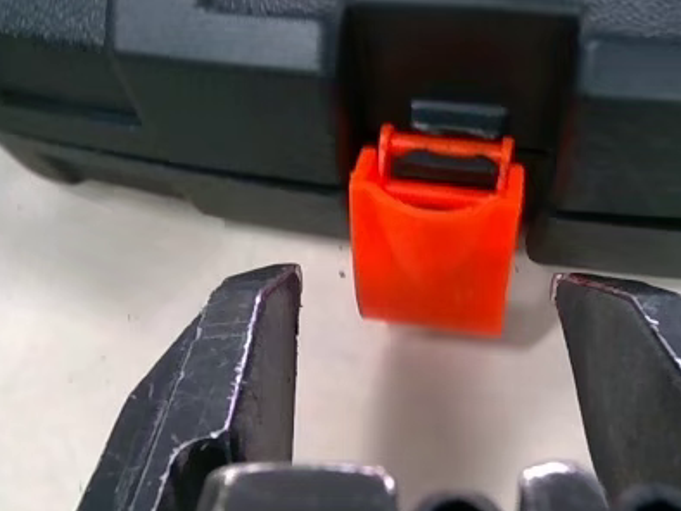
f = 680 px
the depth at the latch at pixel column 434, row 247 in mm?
113
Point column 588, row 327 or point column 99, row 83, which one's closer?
point column 588, row 327
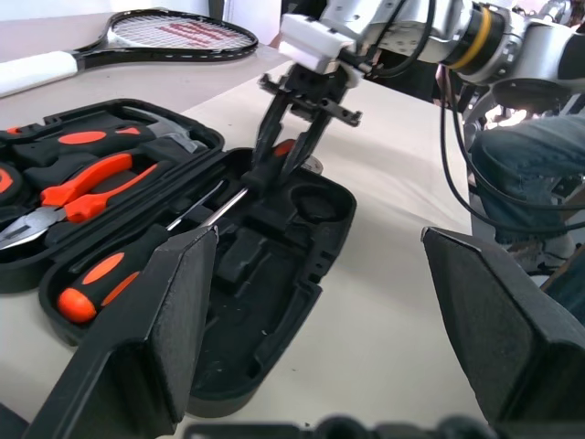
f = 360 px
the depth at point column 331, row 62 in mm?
268
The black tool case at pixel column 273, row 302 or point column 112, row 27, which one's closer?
black tool case at pixel column 273, row 302
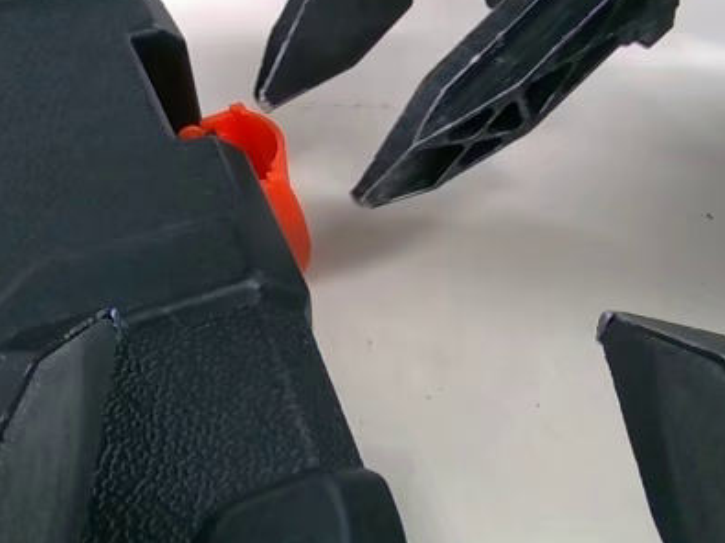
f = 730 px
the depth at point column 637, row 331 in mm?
96
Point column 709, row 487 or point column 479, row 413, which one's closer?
point column 709, row 487
